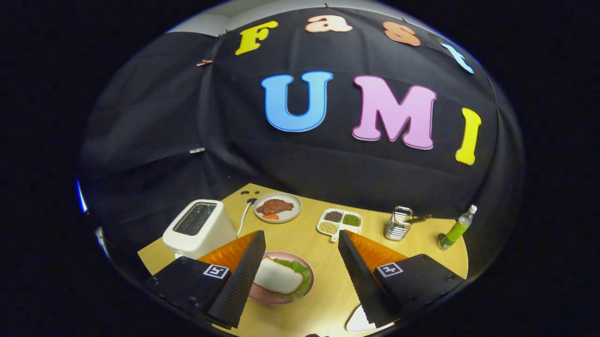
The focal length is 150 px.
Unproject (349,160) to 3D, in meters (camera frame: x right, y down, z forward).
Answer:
(0.183, -0.068, 0.609)

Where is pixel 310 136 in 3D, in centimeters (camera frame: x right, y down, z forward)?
(2.2, -18.5, 62.9)

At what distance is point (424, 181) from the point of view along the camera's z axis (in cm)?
51.7

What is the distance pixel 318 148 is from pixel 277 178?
29.9 cm

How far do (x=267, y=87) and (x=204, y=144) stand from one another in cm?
58.6

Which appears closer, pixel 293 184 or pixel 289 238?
pixel 289 238

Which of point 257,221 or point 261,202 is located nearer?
point 257,221

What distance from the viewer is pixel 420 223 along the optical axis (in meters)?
0.465

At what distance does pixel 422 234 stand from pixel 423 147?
0.387 metres

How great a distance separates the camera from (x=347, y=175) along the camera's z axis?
2.105 feet

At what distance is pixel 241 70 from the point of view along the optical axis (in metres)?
0.592

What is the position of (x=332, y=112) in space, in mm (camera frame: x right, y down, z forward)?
(106, -281, 549)

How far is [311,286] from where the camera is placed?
0.276m

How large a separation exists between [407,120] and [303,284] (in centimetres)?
69.5

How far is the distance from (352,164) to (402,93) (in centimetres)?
40.2

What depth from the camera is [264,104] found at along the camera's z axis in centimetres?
63.5

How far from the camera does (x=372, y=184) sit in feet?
2.012

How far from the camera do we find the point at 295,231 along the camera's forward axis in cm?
50.1

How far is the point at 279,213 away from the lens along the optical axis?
593 millimetres

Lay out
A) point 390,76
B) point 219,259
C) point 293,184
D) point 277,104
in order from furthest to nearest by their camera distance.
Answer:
point 293,184 > point 277,104 > point 390,76 > point 219,259

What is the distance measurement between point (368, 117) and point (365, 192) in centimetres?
36.6

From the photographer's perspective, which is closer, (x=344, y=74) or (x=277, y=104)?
(x=344, y=74)

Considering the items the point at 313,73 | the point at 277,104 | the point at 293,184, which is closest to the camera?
the point at 313,73
